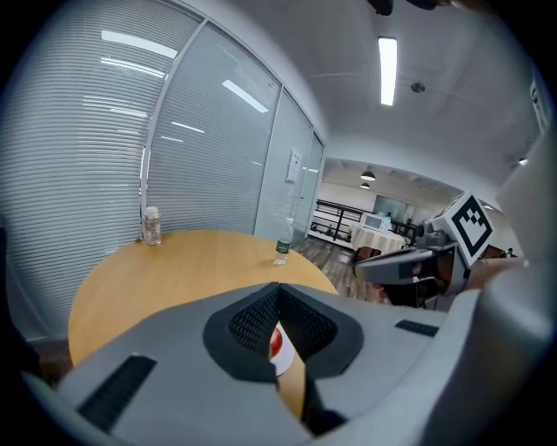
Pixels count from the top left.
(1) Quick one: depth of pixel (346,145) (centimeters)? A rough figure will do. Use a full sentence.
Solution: In camera coordinates, pixel (346,145) has a depth of 281 centimeters.
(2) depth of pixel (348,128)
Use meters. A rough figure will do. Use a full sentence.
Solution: Pixel (348,128) is at a depth of 2.74 meters.
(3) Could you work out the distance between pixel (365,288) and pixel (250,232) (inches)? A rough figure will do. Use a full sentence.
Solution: The actual distance between pixel (365,288) and pixel (250,232) is close to 72 inches.
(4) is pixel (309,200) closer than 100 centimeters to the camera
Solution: no
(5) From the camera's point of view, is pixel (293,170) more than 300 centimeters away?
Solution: no
